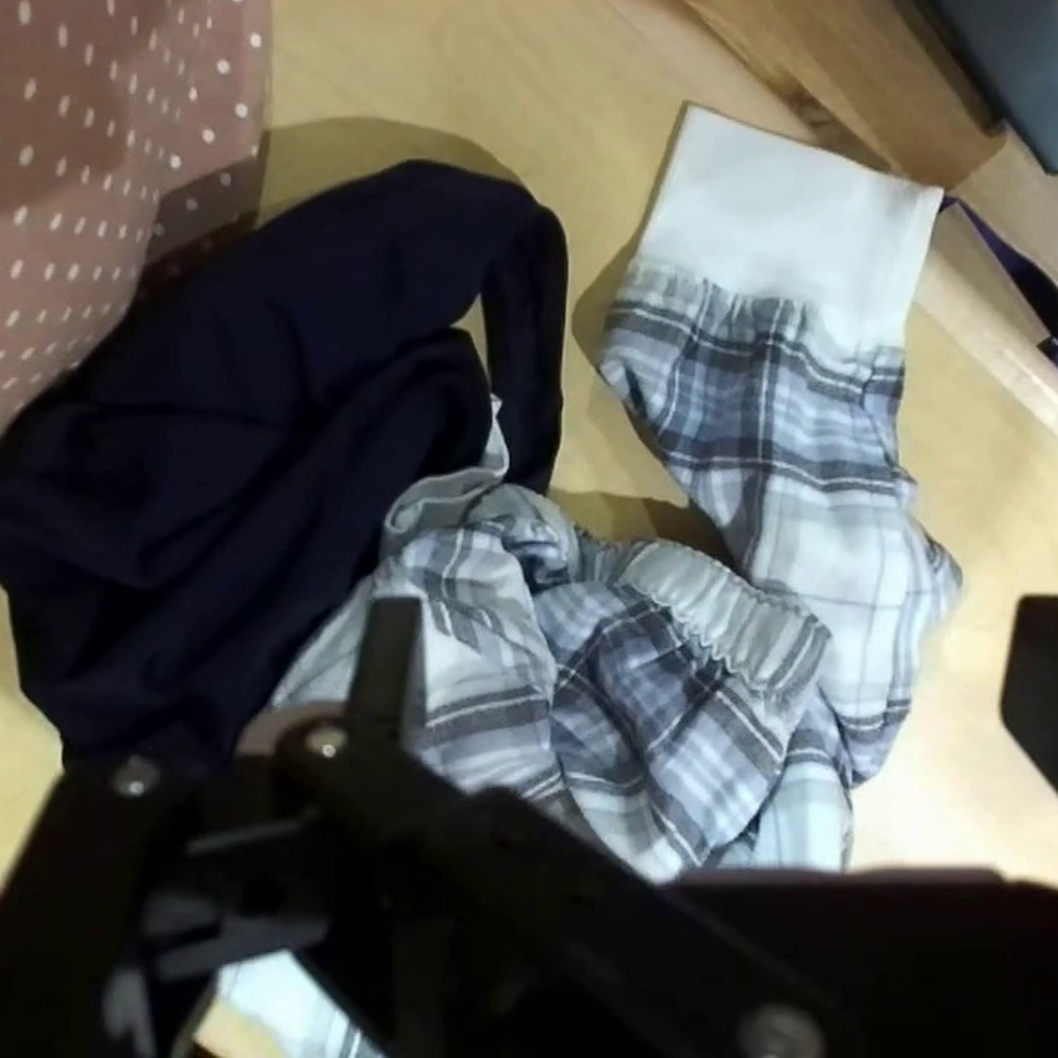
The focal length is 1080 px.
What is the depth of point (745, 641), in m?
0.433
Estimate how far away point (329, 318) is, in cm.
38.3
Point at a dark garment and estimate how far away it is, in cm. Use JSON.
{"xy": [196, 479], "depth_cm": 36.4}
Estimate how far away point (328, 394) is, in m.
0.388
